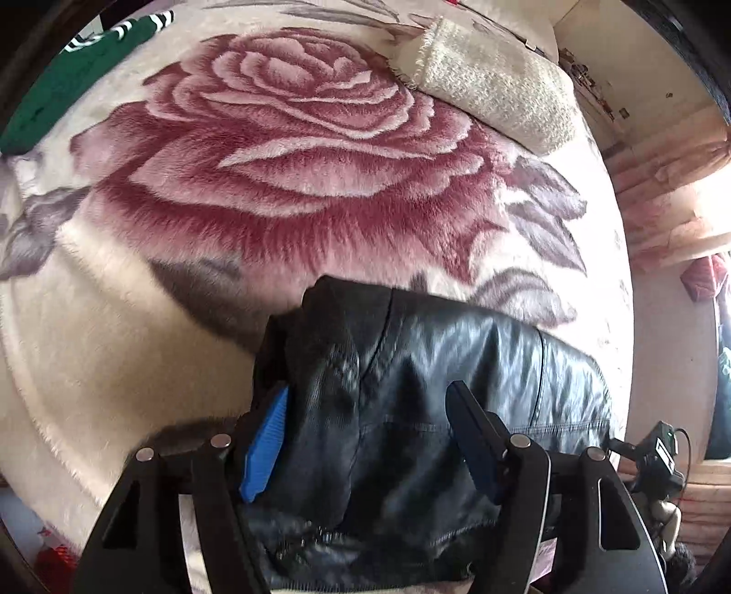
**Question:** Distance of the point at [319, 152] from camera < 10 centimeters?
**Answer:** No.

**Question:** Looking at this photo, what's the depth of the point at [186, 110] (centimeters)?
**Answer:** 15.9 centimeters.

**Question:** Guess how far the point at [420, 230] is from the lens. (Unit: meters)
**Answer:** 0.205 meters.

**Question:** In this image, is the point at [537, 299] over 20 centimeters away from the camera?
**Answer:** Yes.

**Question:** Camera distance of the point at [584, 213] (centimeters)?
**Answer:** 30.4 centimeters.

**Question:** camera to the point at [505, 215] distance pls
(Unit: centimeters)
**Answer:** 24.1 centimeters.

